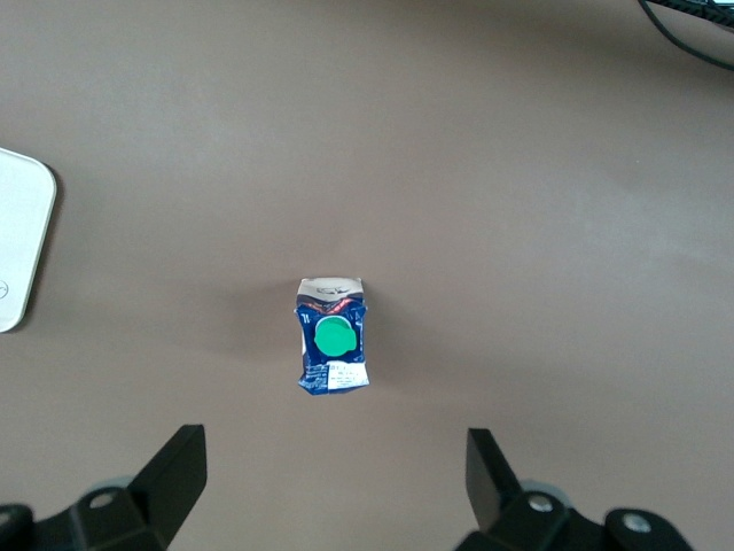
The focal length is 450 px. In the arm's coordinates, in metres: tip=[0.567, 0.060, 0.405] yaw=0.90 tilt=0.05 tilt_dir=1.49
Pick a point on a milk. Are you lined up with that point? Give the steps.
Milk: pixel (334, 335)
Going straight down, the gripper lands at: (344, 327)
Offset right in the picture ≈ -0.009 m
Offset up in the picture ≈ -0.007 m
Picture right, in the arm's axes = (cos(yaw), sin(yaw)) = (cos(0.90), sin(0.90)) = (0.622, 0.783)
Picture up, in the arm's axes = (-sin(yaw), cos(yaw)) = (-0.783, 0.622)
Move = offset right × picture right + offset up × picture up = -0.009 × (0.622, 0.783) + (-0.007) × (-0.783, 0.622) = (0.000, -0.011) m
Goal = tip + move = (0.567, 0.060) + (0.000, -0.011) = (0.567, 0.049) m
Length of the move = √(0.000² + (-0.011)²) = 0.011 m
Lined up (within 0.02 m)? 0.011 < 0.02, so yes
